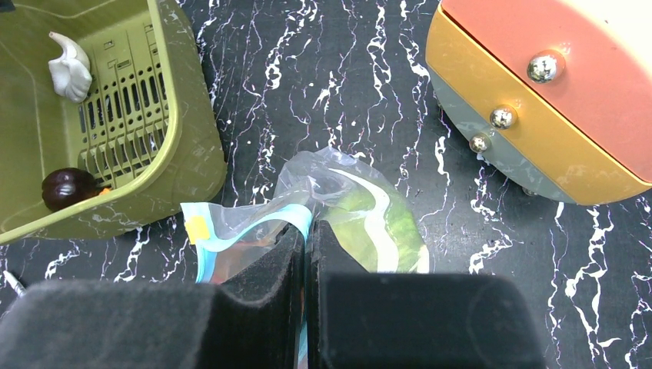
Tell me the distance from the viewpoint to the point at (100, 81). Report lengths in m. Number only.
0.53
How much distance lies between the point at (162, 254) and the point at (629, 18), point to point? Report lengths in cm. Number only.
53
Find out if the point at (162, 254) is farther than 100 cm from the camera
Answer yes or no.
no
